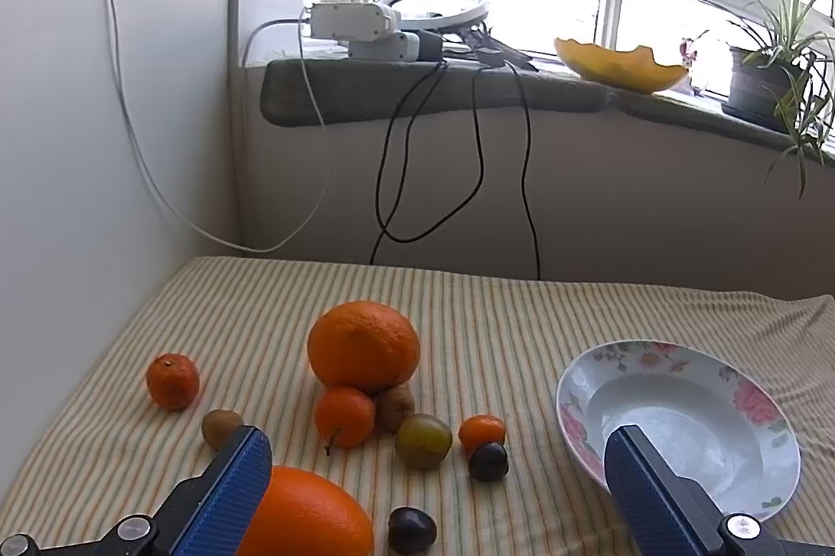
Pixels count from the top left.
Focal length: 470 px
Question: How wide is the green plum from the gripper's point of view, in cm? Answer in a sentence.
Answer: The width of the green plum is 3 centimetres.

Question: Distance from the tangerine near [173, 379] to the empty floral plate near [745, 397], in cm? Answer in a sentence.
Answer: The empty floral plate and the tangerine sit about 40 centimetres from each other.

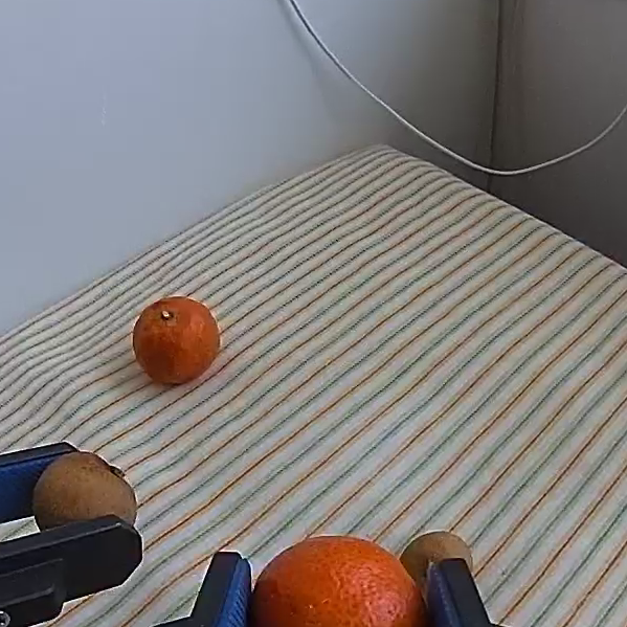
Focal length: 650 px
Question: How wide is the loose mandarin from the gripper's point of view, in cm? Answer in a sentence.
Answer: The width of the loose mandarin is 4 centimetres.

